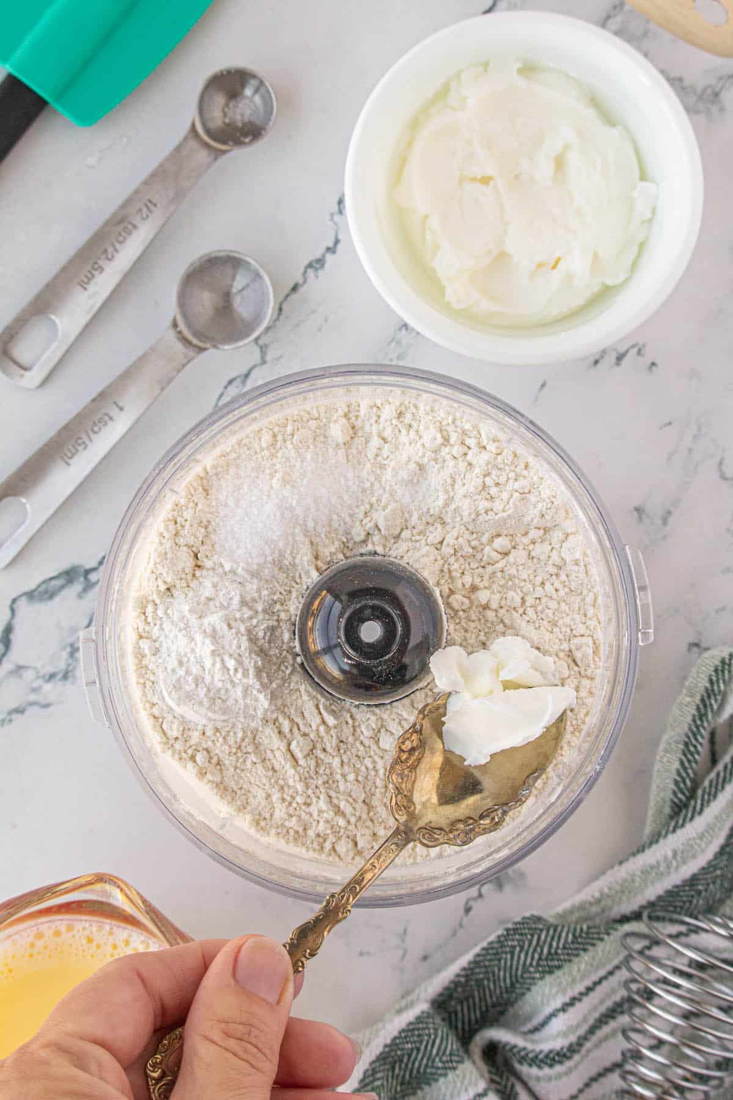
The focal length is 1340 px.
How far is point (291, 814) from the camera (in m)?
0.36
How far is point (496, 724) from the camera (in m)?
0.33
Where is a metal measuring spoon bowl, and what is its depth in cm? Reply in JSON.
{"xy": [223, 300], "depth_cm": 40.0}
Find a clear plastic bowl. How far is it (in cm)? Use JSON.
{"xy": [221, 824], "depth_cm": 37.0}
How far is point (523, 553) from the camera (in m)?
0.36
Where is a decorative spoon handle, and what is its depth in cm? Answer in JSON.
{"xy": [344, 900], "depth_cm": 33.5}
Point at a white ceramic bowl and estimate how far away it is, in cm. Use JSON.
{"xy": [613, 97], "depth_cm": 38.4}
